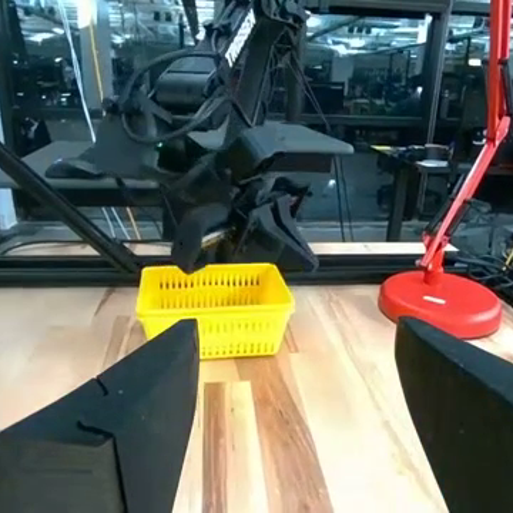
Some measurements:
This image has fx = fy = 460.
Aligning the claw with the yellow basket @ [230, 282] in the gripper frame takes 5 cm left and 16 cm down.
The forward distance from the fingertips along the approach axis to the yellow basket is 38 cm.
